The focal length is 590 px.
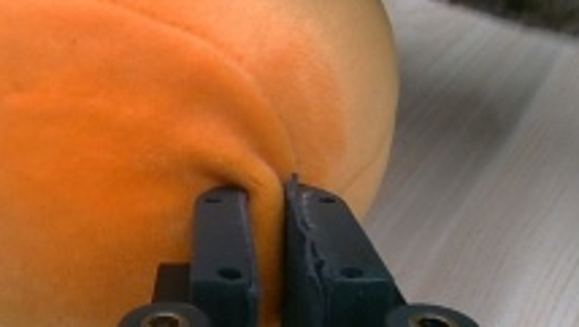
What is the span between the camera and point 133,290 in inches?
3.71

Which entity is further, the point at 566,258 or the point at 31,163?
the point at 566,258

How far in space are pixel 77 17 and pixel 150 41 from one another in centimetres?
1.2

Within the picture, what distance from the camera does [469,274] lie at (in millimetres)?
179

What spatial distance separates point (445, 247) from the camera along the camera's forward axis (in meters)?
0.185

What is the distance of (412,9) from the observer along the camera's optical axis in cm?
27.4

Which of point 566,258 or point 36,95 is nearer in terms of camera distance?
point 36,95

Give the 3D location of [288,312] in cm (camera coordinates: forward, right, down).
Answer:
(9.2, 0.0, 2.4)

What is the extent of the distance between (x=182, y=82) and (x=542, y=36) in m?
0.212

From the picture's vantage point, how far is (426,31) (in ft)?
0.863

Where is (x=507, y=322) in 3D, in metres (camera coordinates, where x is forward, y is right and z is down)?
(0.168, 0.059, 0.044)

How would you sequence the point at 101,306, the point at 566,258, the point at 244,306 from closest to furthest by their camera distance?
the point at 244,306
the point at 101,306
the point at 566,258

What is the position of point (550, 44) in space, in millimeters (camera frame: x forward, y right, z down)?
(256, 104, -47)

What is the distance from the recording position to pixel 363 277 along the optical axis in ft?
0.243

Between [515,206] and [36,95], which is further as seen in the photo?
[515,206]

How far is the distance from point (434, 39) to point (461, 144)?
0.062m

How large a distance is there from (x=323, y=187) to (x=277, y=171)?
1.2 cm

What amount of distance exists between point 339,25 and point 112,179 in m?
0.047

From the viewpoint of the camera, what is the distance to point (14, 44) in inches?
3.40

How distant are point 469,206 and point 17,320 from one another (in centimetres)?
14.4

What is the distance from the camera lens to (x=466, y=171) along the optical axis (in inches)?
8.16

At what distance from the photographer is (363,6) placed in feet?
0.435

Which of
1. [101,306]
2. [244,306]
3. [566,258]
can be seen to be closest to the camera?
[244,306]
